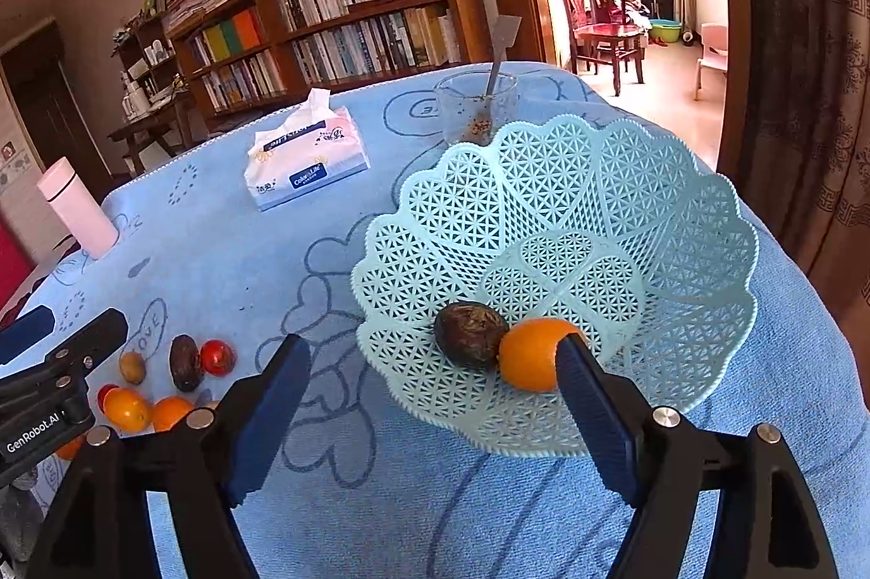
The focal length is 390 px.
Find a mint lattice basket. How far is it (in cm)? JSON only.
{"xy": [604, 231], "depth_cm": 23.9}
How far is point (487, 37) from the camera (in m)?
1.21
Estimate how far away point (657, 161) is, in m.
0.21
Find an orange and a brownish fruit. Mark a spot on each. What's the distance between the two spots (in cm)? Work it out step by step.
Orange: pixel (526, 356), depth ~ 17.0 cm
Brownish fruit: pixel (470, 331), depth ~ 19.2 cm
Difference across the image ~ 2.5 cm
Depth difference = 19.2 - 17.0 = 2.2 cm
Straight-line distance = sqrt(difference across the image**2 + depth difference**2) = sqrt(2.5**2 + 2.2**2) = 3.3 cm
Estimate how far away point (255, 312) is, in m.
0.28
